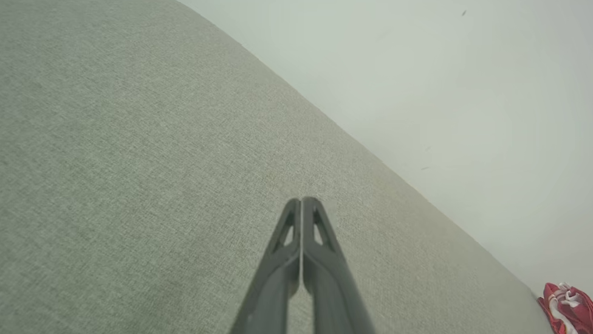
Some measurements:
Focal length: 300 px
Q: Report the depth value at the spot at pixel (369, 271).
A) 17.9 centimetres B) 25.6 centimetres C) 12.5 centimetres
A: B) 25.6 centimetres
Q: How much distance lies between the spot at pixel (369, 271) and the spot at pixel (259, 24), point to point?
A) 52.1 centimetres B) 26.0 centimetres C) 104.6 centimetres
A: A) 52.1 centimetres
Q: Taking 60 centimetres as the threshold, is the spot at pixel (33, 8) beyond it from the camera?
A) No B) Yes
A: A) No
Q: Estimate the camera's range to the spot at pixel (63, 101).
A) 19.9 centimetres B) 13.6 centimetres
A: A) 19.9 centimetres
Q: Estimate the distance between the camera and the spot at pixel (546, 19).
A) 7.4 centimetres B) 14.0 centimetres C) 26.8 centimetres D) 51.0 centimetres
A: D) 51.0 centimetres
Q: Give the depth of the spot at pixel (375, 297) relative to the camera.
A) 11.9 centimetres B) 24.1 centimetres
A: B) 24.1 centimetres
